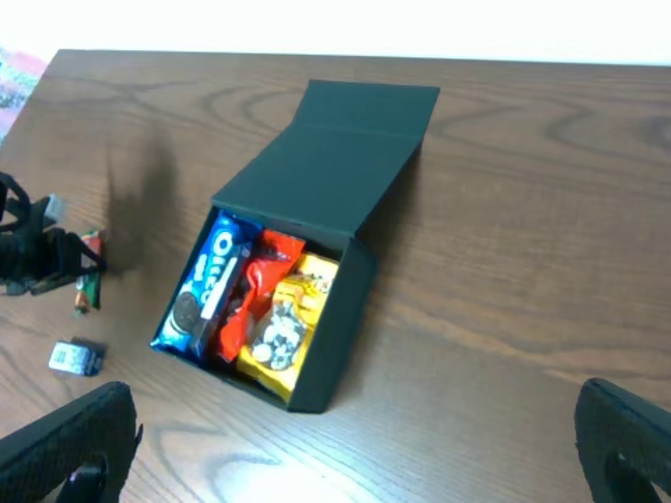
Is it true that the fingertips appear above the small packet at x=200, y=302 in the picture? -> No.
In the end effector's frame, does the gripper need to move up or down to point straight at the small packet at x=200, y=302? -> Down.
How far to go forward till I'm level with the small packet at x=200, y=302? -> 14.2 inches.
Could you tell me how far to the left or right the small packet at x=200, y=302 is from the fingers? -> Left 6.6 inches.
